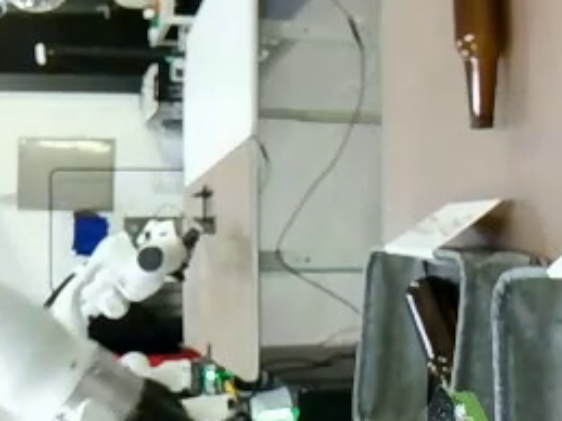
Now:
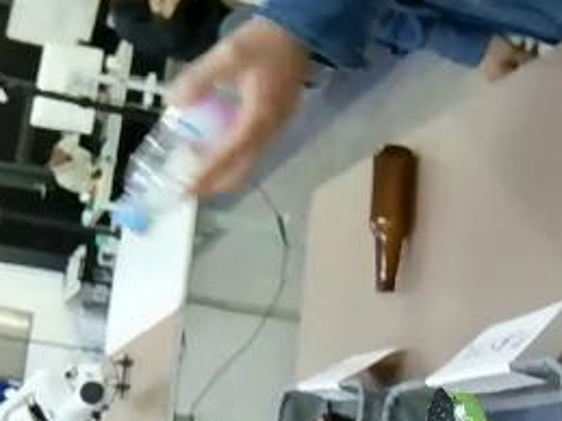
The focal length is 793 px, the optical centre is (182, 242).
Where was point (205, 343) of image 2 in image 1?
[288, 161]
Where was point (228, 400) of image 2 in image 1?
[322, 223]
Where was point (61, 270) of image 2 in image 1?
[136, 91]
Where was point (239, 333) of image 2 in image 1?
[325, 146]
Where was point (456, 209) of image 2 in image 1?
out of view
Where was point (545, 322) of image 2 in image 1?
out of view
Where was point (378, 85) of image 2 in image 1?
out of view
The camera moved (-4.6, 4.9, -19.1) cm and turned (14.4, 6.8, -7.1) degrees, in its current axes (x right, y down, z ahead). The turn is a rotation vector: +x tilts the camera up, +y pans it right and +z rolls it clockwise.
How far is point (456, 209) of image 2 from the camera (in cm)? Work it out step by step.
Match in image 1: out of view, so can't triangulate
Depth ≈ 90.4 cm
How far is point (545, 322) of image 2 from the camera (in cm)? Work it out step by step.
Match in image 1: out of view, so can't triangulate
Depth ≈ 62.8 cm
